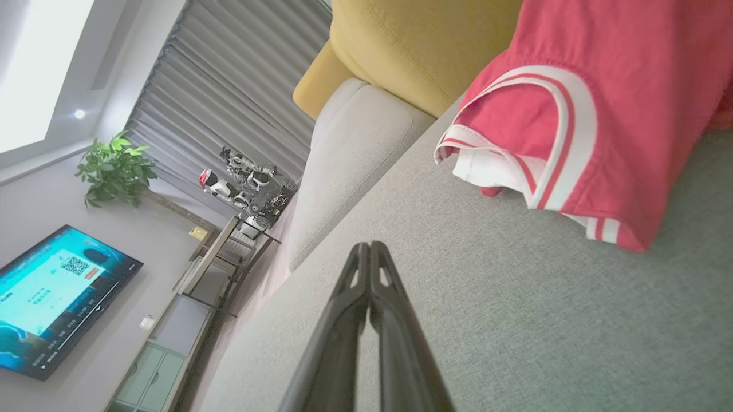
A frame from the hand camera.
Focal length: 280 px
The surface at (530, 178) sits 16 cm from the camera.
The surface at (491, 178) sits 21 cm from the camera.
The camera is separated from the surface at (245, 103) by 347 cm.
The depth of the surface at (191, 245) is 321 cm.
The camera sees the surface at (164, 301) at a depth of 257 cm.
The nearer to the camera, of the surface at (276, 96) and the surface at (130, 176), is the surface at (130, 176).
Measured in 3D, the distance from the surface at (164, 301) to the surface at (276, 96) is 260 cm.
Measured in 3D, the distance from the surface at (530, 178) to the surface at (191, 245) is 371 cm.
